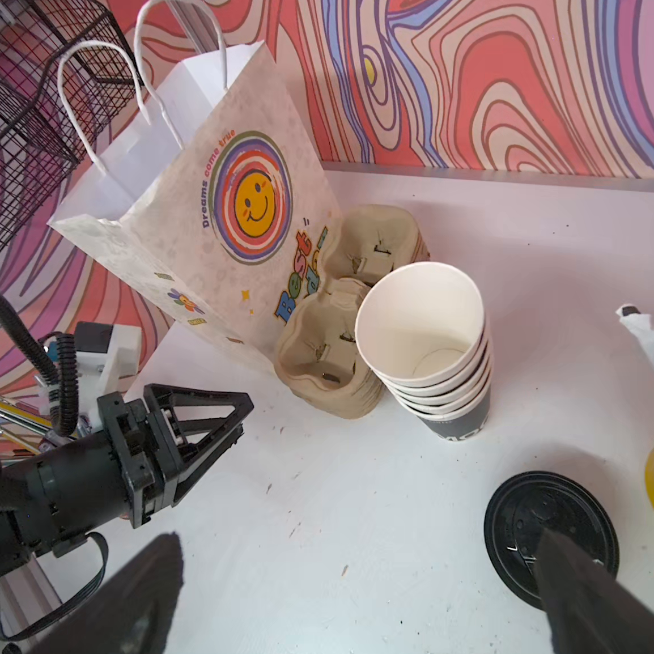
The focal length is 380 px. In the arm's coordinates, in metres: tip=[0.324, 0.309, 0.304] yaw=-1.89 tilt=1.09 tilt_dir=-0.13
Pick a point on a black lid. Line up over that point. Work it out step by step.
Black lid: at (536, 501)
Where the gripper would land: (476, 599)
Error right in the image ~ 0.062 m
Error up in the image ~ 0.062 m
Image right, in the arm's axes = (cos(yaw), sin(yaw)) = (cos(-1.89), sin(-1.89)) = (-0.314, -0.949)
Image up, in the arm's axes = (-sin(yaw), cos(yaw)) = (0.949, -0.314)
Move = error right * image right + error up * image up = 0.062 * (-0.314, -0.949) + 0.062 * (0.949, -0.314) = (0.039, -0.078) m
New position = tip + move = (0.324, 0.309) + (0.039, -0.078) = (0.363, 0.231) m
Distance to move = sqrt(0.039**2 + (-0.078)**2) = 0.087 m
Lined up before moving (within 0.02 m)? 0.087 >= 0.02, so no
